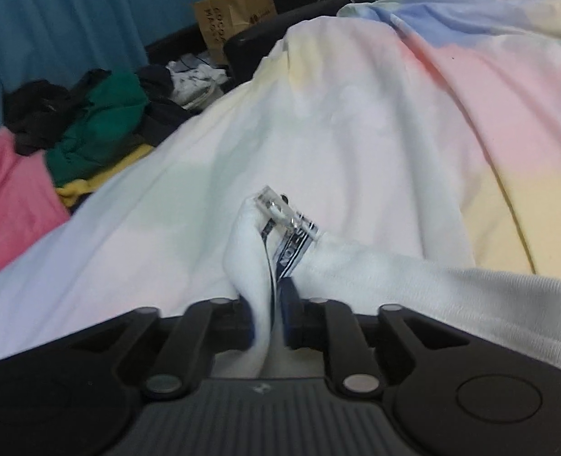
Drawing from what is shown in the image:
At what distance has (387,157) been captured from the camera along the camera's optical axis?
0.717 ft

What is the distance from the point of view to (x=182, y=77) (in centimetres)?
96.1

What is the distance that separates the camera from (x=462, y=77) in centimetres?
26.4

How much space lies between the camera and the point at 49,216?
2.179 feet

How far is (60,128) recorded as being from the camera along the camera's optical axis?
2.540 feet

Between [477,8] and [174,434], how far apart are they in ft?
2.047

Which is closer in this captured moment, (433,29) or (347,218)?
(347,218)

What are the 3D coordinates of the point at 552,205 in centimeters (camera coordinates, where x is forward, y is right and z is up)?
(15.9, 16.8, 1.1)

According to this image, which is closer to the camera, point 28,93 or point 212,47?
point 28,93

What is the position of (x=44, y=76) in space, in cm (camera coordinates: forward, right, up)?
(95.1, -88.4, 56.4)

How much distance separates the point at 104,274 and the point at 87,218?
6.9 centimetres

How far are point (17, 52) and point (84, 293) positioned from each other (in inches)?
49.48

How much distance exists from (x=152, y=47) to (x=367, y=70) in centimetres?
119.4

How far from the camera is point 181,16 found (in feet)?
4.018

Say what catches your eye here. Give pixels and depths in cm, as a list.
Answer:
- brown paper bag (235, 15): 104.9 cm
- bedcover (349, 129): 24.6 cm

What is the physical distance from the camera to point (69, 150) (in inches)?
29.23

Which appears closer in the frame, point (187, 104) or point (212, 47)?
point (187, 104)

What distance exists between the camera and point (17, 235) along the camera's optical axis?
65.6cm
